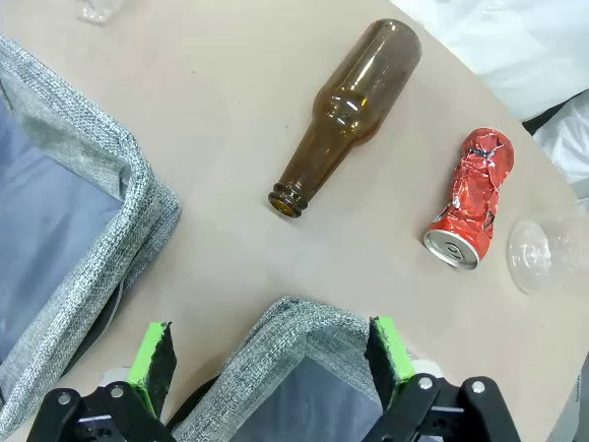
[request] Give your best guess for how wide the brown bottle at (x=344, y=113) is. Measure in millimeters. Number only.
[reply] 51
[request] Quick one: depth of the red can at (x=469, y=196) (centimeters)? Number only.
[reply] 27.4
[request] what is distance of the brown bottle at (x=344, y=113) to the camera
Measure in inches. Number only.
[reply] 10.0
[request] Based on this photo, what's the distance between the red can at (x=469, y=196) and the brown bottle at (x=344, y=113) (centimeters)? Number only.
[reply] 12.8
